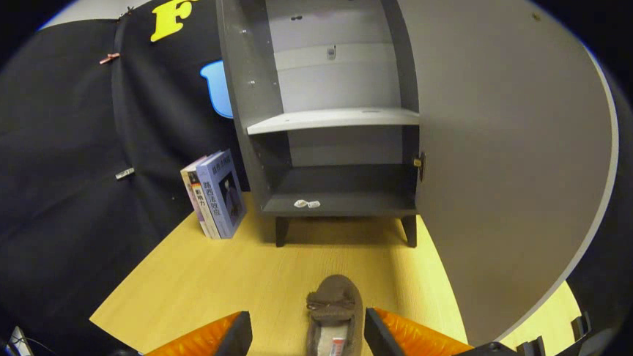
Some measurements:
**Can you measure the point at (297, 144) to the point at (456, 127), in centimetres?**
55.4

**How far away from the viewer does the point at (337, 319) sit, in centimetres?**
28.4

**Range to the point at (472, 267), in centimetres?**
20.2

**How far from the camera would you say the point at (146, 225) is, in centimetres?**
87.3

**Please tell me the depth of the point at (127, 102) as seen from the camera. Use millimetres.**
729

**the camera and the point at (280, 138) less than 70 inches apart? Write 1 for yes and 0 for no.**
1

